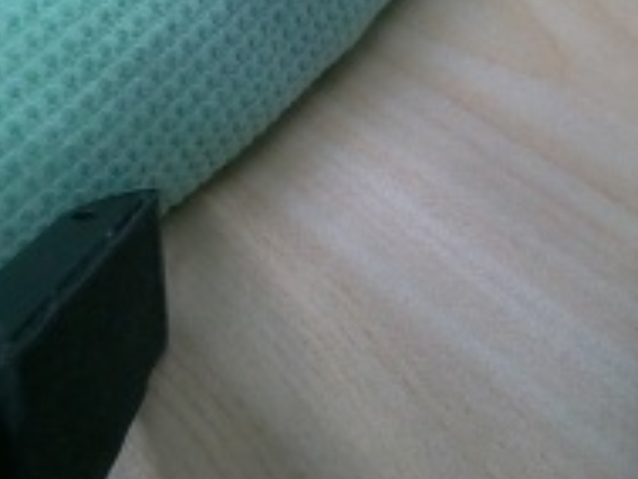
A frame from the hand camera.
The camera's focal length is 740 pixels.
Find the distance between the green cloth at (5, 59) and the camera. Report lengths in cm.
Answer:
8.0 cm
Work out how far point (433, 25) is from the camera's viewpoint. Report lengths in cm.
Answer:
12.7 cm
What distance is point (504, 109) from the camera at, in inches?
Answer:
4.7 in
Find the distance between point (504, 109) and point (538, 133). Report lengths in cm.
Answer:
0.7 cm
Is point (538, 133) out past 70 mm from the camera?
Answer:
yes
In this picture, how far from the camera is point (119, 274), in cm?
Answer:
7.5 cm
